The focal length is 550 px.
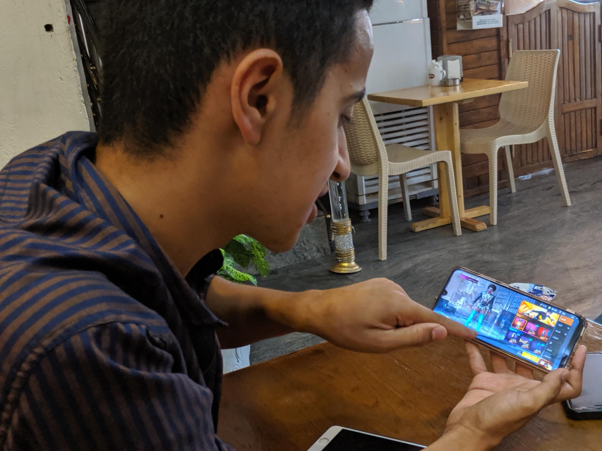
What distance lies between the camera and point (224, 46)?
22.0 inches

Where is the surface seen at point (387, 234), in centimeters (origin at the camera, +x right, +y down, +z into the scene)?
(59, 6, 377)

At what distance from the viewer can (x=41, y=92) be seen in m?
1.66

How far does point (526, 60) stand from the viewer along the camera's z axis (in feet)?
13.3

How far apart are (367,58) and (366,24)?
0.04m

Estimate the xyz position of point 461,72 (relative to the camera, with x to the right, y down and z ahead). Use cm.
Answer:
(118, -112, 400)

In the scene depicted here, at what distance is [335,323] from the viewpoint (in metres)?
0.89

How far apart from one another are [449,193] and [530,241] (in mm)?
590

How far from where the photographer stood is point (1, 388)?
1.32ft

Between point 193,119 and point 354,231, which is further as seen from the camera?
point 354,231

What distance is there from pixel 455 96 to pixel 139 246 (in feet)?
10.6

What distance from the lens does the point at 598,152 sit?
17.0 ft

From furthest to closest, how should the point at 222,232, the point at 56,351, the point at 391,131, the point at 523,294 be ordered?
1. the point at 391,131
2. the point at 523,294
3. the point at 222,232
4. the point at 56,351

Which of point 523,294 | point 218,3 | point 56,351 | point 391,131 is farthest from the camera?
point 391,131

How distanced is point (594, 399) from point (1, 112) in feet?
5.53

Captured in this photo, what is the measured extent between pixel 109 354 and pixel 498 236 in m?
3.35

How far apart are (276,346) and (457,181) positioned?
6.88ft

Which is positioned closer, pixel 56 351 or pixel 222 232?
pixel 56 351

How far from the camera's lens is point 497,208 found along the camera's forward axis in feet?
12.8

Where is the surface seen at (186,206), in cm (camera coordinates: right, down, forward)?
(-13, -2, 62)

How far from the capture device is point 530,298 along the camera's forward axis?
858 millimetres

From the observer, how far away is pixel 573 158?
507 centimetres

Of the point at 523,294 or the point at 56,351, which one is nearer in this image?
the point at 56,351
